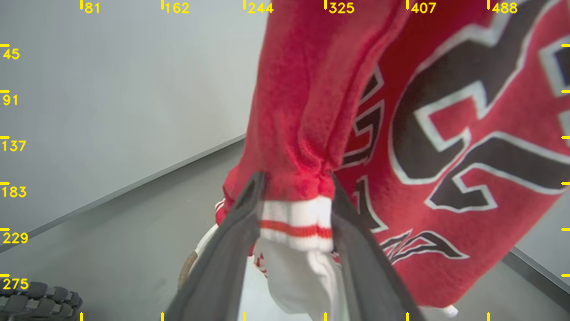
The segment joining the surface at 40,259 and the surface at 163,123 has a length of 40.4 cm.
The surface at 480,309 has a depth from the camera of 48.2 cm.
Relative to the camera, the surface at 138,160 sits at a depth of 50.7 cm.
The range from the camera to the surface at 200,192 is 62.9 cm.
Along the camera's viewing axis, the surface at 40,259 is 45.4 cm out.
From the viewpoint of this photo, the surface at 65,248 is 48.2 cm away.
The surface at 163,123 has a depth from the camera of 49.4 cm.
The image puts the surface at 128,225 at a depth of 53.9 cm.
